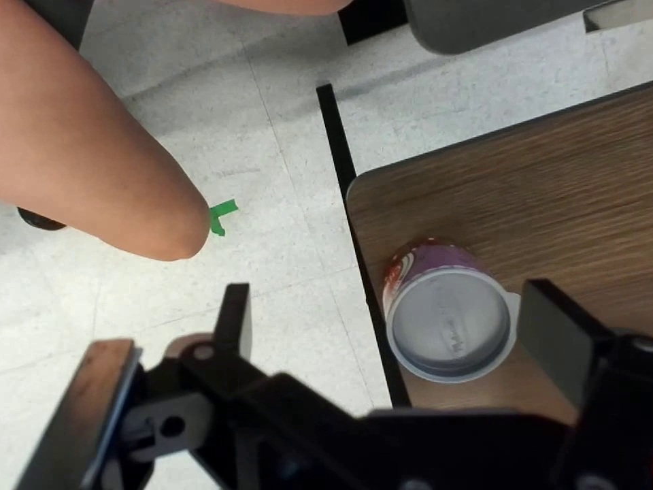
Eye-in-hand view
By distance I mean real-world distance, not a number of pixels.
> How far do you reckon point (352, 361) is from point (22, 340)?
approx. 78.3 centimetres
> I need to know if the tin seen at (452, 327) is closer than 10 centimetres to the camera. Write 1 for yes and 0 for no.
0
> Now find how far point (303, 20) is from the tin seen at (452, 327).
approx. 81.3 centimetres
> What depth would a depth sensor at the camera report for point (438, 217)?
approx. 30.9 centimetres
> From this vantage point, how far off is point (352, 361)?
approx. 110.3 centimetres
> So how far is point (158, 407) from point (441, 201)?
approx. 23.2 centimetres
> depth of point (158, 407)
approx. 10.8 centimetres
